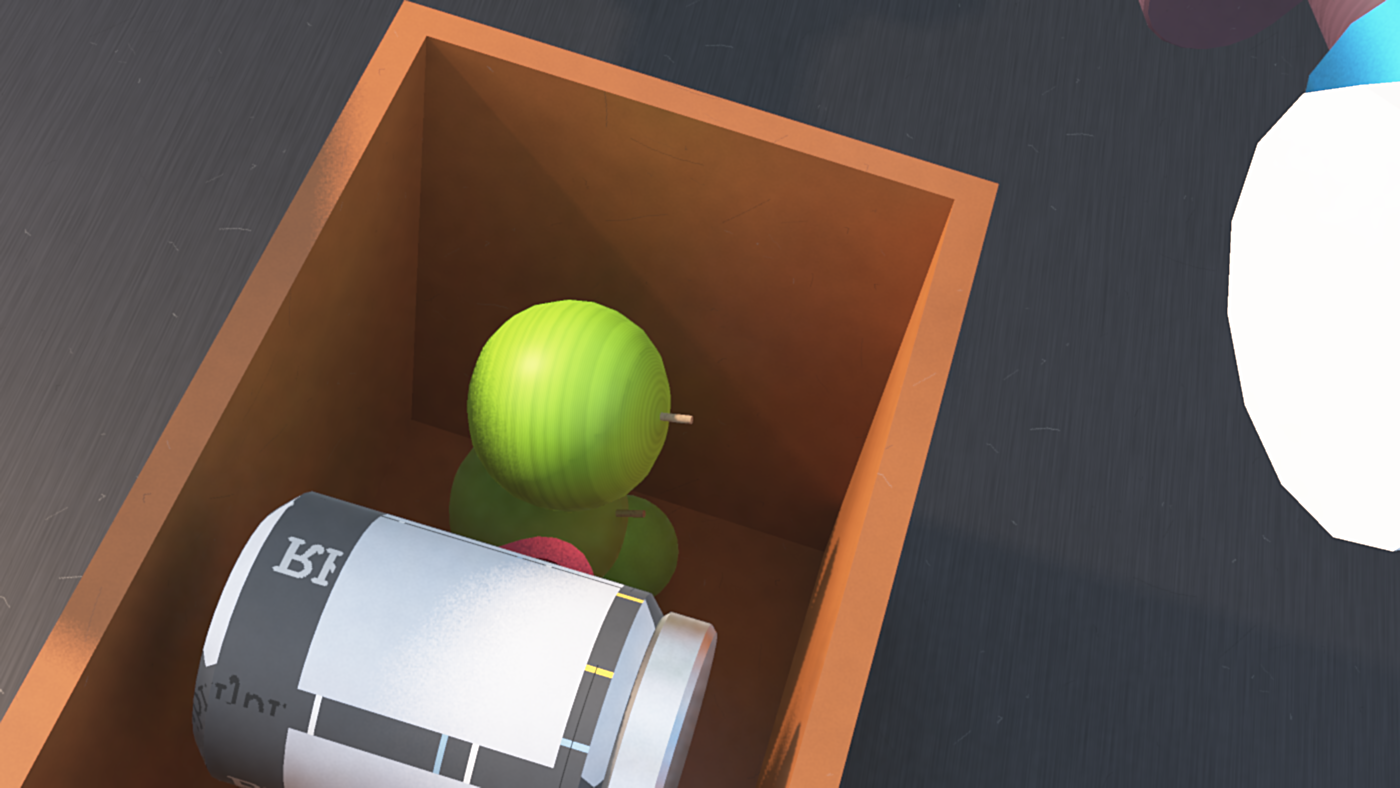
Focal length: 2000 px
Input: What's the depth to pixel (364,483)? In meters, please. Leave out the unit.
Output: 0.762
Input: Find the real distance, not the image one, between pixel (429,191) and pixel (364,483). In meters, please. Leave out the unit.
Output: 0.127
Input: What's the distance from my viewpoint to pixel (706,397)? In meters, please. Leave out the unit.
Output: 0.747
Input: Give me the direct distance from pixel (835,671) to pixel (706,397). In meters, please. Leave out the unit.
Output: 0.234
